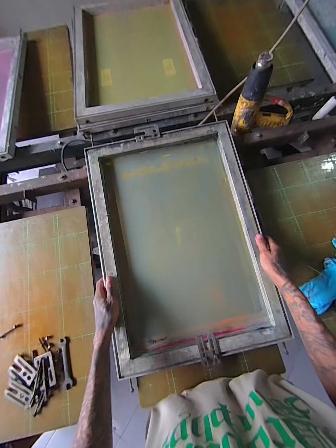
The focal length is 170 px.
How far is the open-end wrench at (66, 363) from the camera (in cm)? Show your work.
Edges: (64, 337), (68, 389)
Physical size parallel to the image plane ≈ 14.8 cm
Size in the image = √((68 - 64)² + (389 - 337)²) = 52 px
Depth = focal length · physical size / size in the image = 170 · 14.8 / 52 = 48.4 cm
